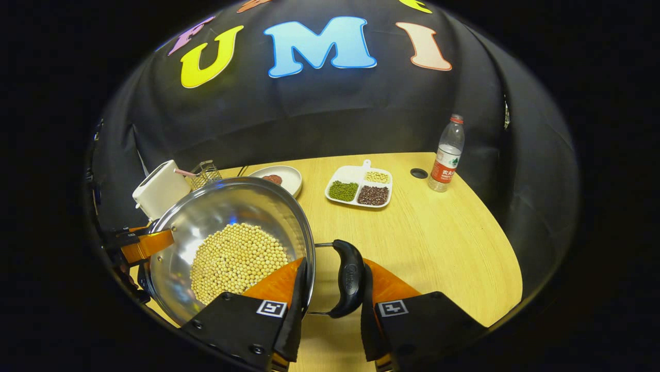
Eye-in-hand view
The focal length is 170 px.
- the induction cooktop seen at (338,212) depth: no induction cooktop in this image
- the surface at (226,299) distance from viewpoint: 5.7 cm
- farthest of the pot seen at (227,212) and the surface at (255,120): the surface at (255,120)
